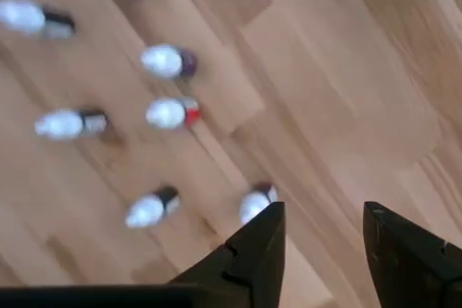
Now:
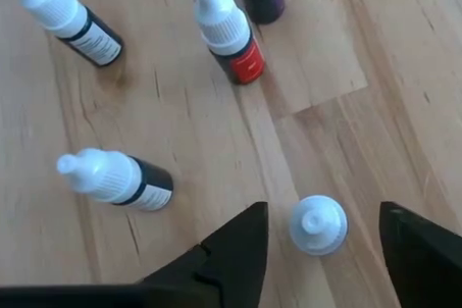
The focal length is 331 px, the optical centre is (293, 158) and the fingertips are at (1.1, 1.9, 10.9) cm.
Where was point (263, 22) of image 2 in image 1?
[185, 74]
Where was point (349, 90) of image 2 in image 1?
[255, 111]
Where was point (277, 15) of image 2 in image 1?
[194, 68]
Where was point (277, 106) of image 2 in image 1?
[217, 131]
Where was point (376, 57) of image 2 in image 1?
[266, 83]
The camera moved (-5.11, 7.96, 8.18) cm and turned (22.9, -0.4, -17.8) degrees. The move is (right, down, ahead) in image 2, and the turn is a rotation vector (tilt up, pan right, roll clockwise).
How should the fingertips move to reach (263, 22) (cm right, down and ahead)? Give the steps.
In image 1: (185, 74)
Lens distortion: small
Corrected for the turn = (185, 74) rotated by (-22.9, 0.4, 17.8) degrees = (201, 179)
Shift in y = 179 - 22 = 157 px
Pixels from centre = 179 - 158 = 21 px
Depth = (focal length * move down - pixels from centre * move ahead) / shift = (331 * 7.96 - 21 * 8.18) / 157 = (2634.76 - 171.78) / 157 = 2462.98 / 157 = 15.7 cm
Right of the camera = (x - centre x) * depth / focal length = (263 - 293) * 15.7 / 331 = -1.4 cm
Down from the camera = (y - centre y) * depth / focal length = (22 - 158) * 15.7 / 331 = -6.5 cm
Offset = (right, down, depth) - fingertips = (-1.4, -6.5, 15.7) - (1.1, 1.9, 10.9) = (-2.5, -8.4, 4.8) cm
Between the fingers? no
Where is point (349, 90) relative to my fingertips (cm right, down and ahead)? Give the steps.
In image 1: (255, 111)
Lens distortion: small
Corrected for the turn = (255, 111) rotated by (-22.9, 0.4, 17.8) degrees = (252, 234)
Shift in y = 234 - 90 = 144 px
Pixels from centre = 234 - 158 = 76 px
Depth = (focal length * move down - pixels from centre * move ahead) / shift = (331 * 7.96 - 76 * 8.18) / 144 = (2634.76 - 621.68) / 144 = 2013.08 / 144 = 14.0 cm
Right of the camera = (x - centre x) * depth / focal length = (349 - 293) * 14.0 / 331 = 2.4 cm
Down from the camera = (y - centre y) * depth / focal length = (90 - 158) * 14.0 / 331 = -2.9 cm
Offset = (right, down, depth) - fingertips = (2.4, -2.9, 14.0) - (1.1, 1.9, 10.9) = (1.3, -4.8, 3.1) cm
Between the fingers? no
